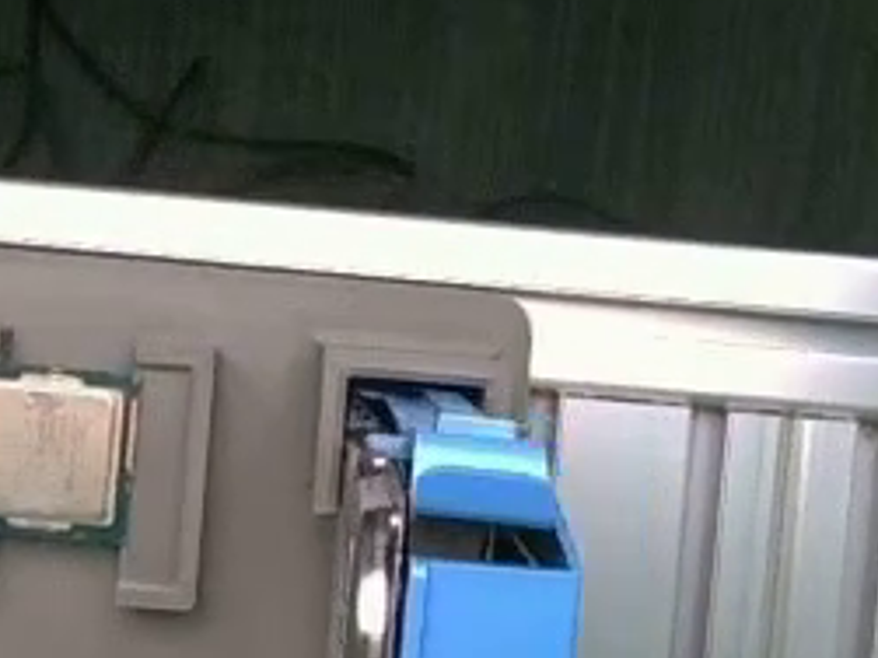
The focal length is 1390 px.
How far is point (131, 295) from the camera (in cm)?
31.1
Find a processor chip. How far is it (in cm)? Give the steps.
Position in the image: (54, 435)
Opposite edges: (41, 532), (57, 371)
Span in pixels = sqrt((57 - 41)**2 + (532 - 371)**2) = 162 px
True span ~ 3.5 cm
Depth = focal length * true span / span in pixels = 1390 * 3.5 / 162 = 30.0 cm
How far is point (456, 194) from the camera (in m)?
1.121
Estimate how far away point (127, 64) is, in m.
1.123
